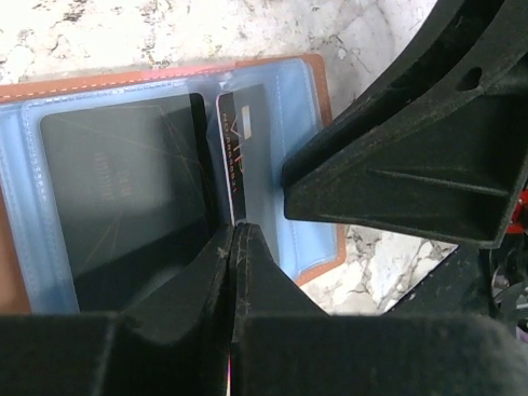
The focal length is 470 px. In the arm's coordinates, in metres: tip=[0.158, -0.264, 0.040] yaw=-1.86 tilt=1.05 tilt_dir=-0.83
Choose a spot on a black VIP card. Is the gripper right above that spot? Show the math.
Black VIP card: pixel (125, 150)
Where the gripper would land: (197, 226)
Gap right in the image: about -0.028 m
Gap up in the image: about 0.026 m
Image right, in the arm's axes = (cos(yaw), sin(yaw)) = (cos(-1.86), sin(-1.86)) = (-0.285, -0.958)
Image up, in the arm's axes = (-sin(yaw), cos(yaw)) = (0.958, -0.285)
Move = gap right * image right + gap up * image up = -0.028 * (-0.285, -0.958) + 0.026 * (0.958, -0.285) = (0.033, 0.019) m
New position = tip + move = (0.158, -0.264) + (0.033, 0.019) = (0.191, -0.245) m
Distance to move = sqrt(0.033^2 + 0.019^2) = 0.038 m
Lined up (within 0.02 m)? 0.038 >= 0.02, so no
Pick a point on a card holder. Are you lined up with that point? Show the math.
Card holder: pixel (303, 240)
Where the gripper would land: (197, 226)
Gap right in the image: about 0.060 m
Gap up in the image: about -0.013 m
Image right, in the arm's axes = (cos(yaw), sin(yaw)) = (cos(-1.86), sin(-1.86)) = (-0.285, -0.958)
Image up, in the arm's axes = (-sin(yaw), cos(yaw)) = (0.958, -0.285)
Move = gap right * image right + gap up * image up = 0.060 * (-0.285, -0.958) + (-0.013) * (0.958, -0.285) = (-0.030, -0.054) m
New position = tip + move = (0.158, -0.264) + (-0.030, -0.054) = (0.128, -0.318) m
Distance to move = sqrt((-0.030)^2 + (-0.054)^2) = 0.062 m
Lined up (within 0.02 m)? 0.062 >= 0.02, so no
